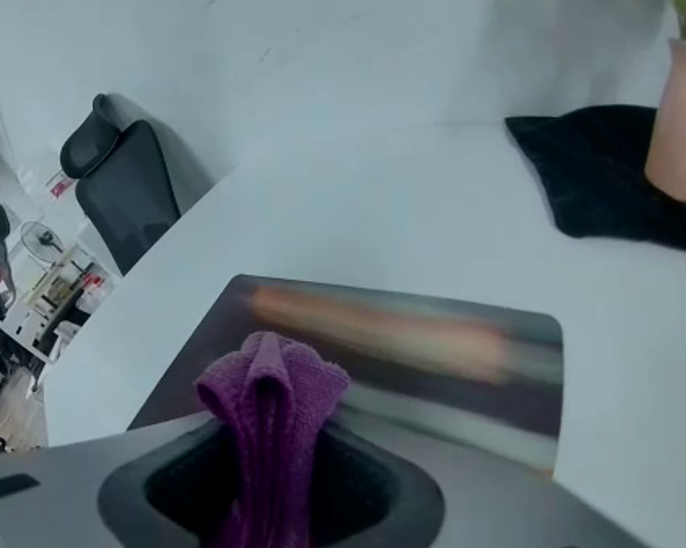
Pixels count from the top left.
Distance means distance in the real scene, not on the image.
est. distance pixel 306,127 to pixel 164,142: 17.2 in
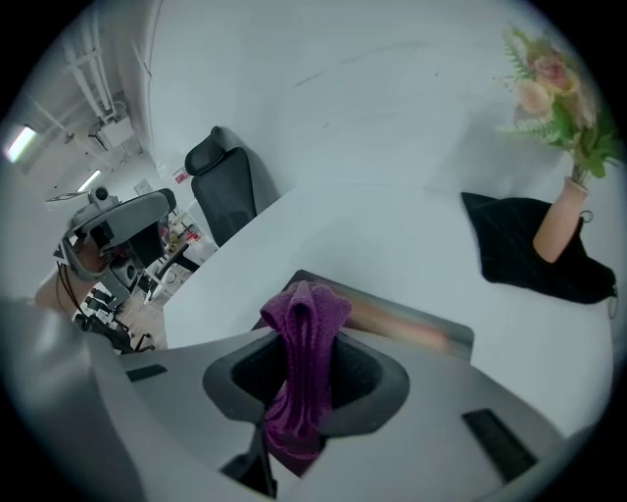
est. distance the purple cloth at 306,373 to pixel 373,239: 8.3 in
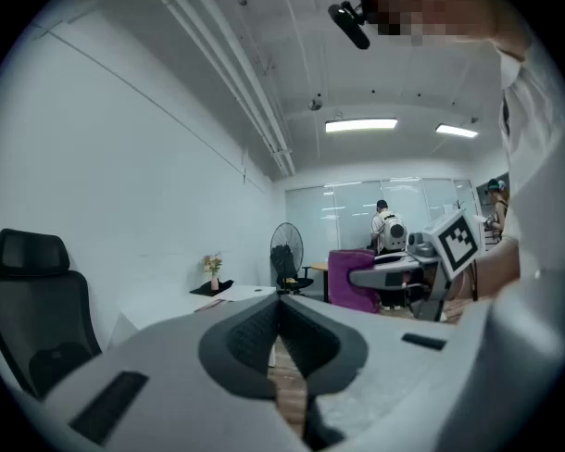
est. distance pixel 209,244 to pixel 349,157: 128.9 in
